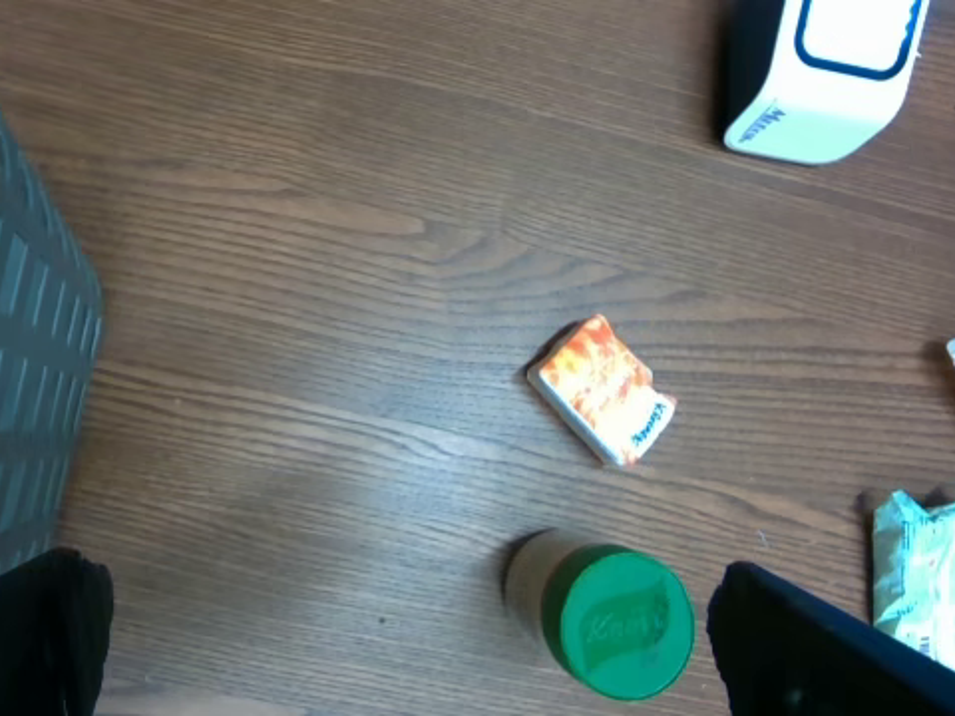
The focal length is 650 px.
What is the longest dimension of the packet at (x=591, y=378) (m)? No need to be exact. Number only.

0.08

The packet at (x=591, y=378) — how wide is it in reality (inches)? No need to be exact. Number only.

2

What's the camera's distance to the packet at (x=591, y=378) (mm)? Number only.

364

